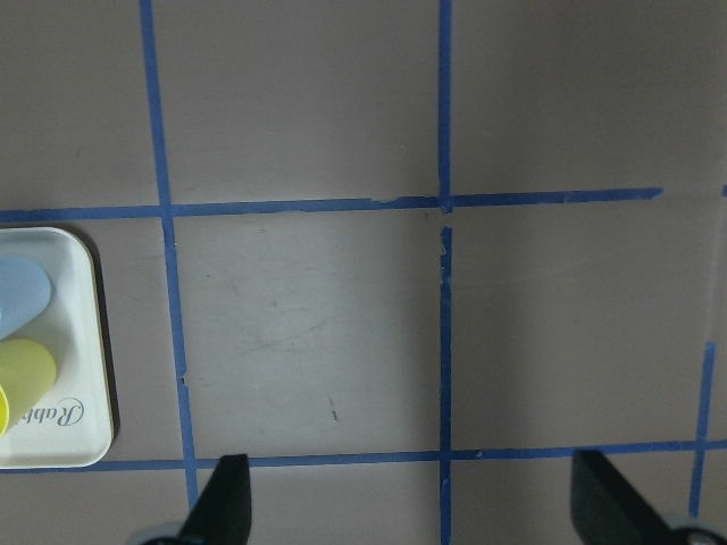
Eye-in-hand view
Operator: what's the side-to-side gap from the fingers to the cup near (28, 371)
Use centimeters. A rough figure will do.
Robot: About 30 cm left, I think.
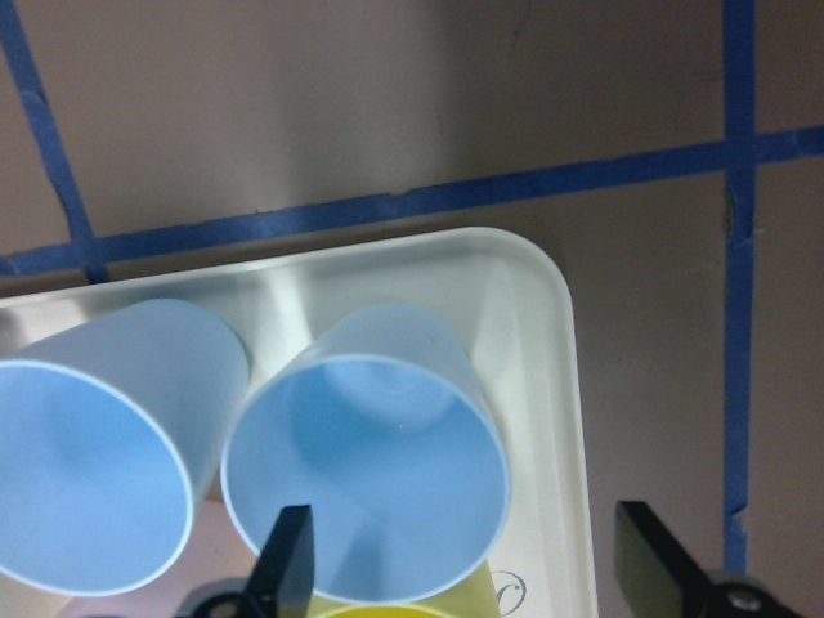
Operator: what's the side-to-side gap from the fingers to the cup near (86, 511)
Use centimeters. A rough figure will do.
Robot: About 12 cm left, I think.
